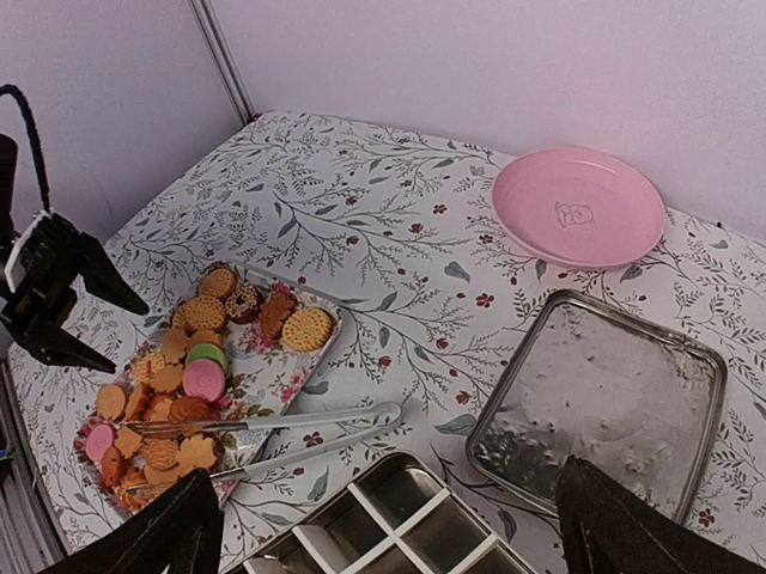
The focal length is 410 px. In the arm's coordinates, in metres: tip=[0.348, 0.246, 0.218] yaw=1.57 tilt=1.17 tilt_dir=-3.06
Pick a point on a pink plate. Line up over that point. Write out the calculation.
Pink plate: at (578, 208)
Where the gripper would land: (447, 546)
Gap right in the image ≈ 0.183 m
Gap up in the image ≈ 0.316 m
Image right, in the arm's axes = (cos(yaw), sin(yaw)) = (cos(1.57), sin(1.57)) = (0.001, 1.000)
Image up, in the arm's axes = (-sin(yaw), cos(yaw)) = (-1.000, 0.001)
Move = gap right × image right + gap up × image up = 0.183 × (0.001, 1.000) + 0.316 × (-1.000, 0.001) = (-0.316, 0.183) m
Target = tip + move = (0.348, 0.246) + (-0.316, 0.183) = (0.032, 0.429) m
Distance to move = √((-0.316)² + 0.183²) = 0.365 m
Already lined up (within 0.02 m)? 0.365 ≥ 0.02, so no
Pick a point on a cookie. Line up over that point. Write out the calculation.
Cookie: at (306, 329)
Where the gripper would land: (447, 546)
Gap right in the image ≈ -0.114 m
Gap up in the image ≈ 0.197 m
Image right, in the arm's axes = (cos(yaw), sin(yaw)) = (cos(1.57), sin(1.57)) = (0.001, 1.000)
Image up, in the arm's axes = (-sin(yaw), cos(yaw)) = (-1.000, 0.001)
Move = gap right × image right + gap up × image up = -0.114 × (0.001, 1.000) + 0.197 × (-1.000, 0.001) = (-0.197, -0.114) m
Target = tip + move = (0.348, 0.246) + (-0.197, -0.114) = (0.151, 0.132) m
Distance to move = √((-0.197)² + (-0.114)²) = 0.228 m
Already lined up (within 0.02 m)? 0.228 ≥ 0.02, so no
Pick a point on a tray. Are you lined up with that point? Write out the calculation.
Tray: at (613, 389)
Where the gripper would land: (447, 546)
Gap right in the image ≈ 0.147 m
Gap up in the image ≈ 0.103 m
Image right, in the arm's axes = (cos(yaw), sin(yaw)) = (cos(1.57), sin(1.57)) = (0.001, 1.000)
Image up, in the arm's axes = (-sin(yaw), cos(yaw)) = (-1.000, 0.001)
Move = gap right × image right + gap up × image up = 0.147 × (0.001, 1.000) + 0.103 × (-1.000, 0.001) = (-0.103, 0.147) m
Target = tip + move = (0.348, 0.246) + (-0.103, 0.147) = (0.245, 0.393) m
Distance to move = √((-0.103)² + 0.147²) = 0.179 m
Lined up (within 0.02 m)? 0.179 ≥ 0.02, so no
